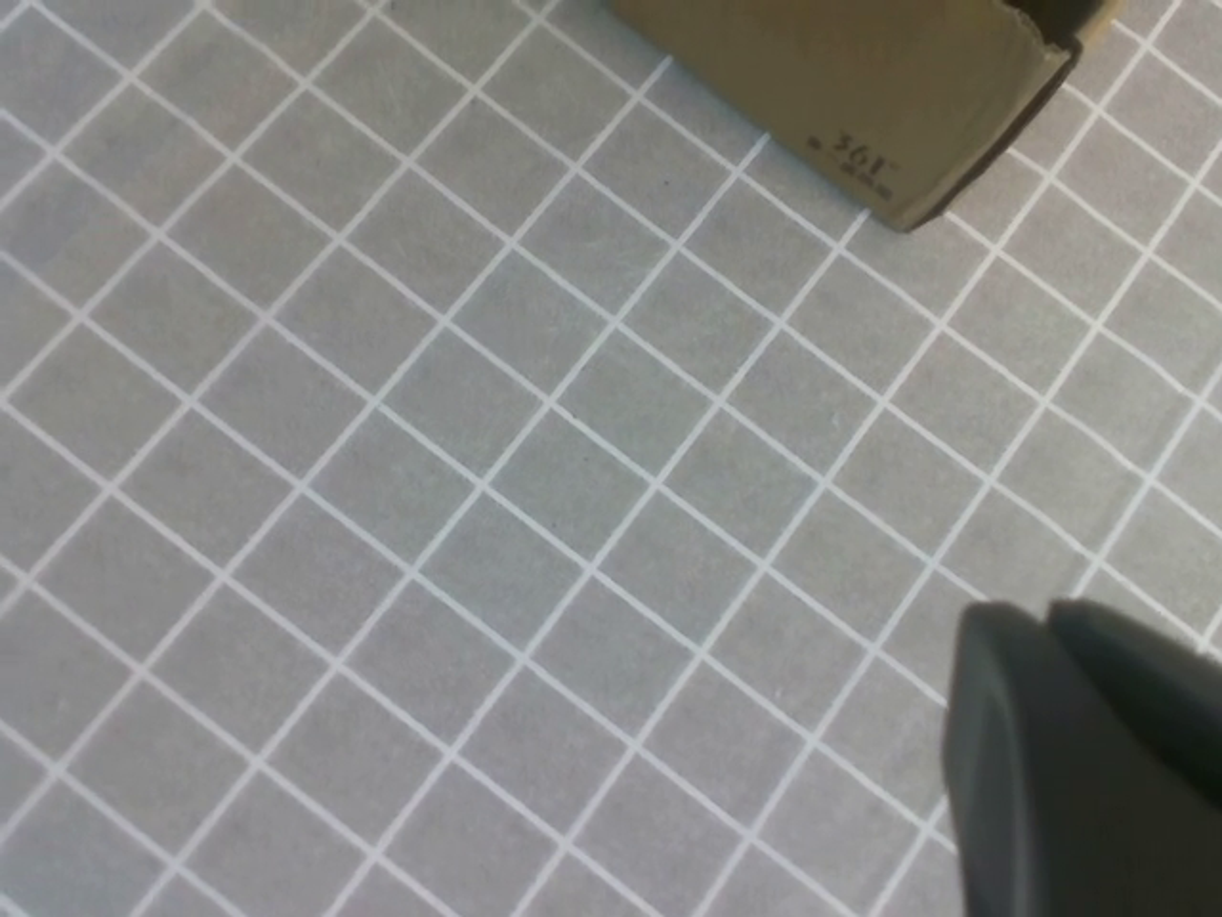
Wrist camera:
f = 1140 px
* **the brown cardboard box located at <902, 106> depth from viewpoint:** 386 mm.
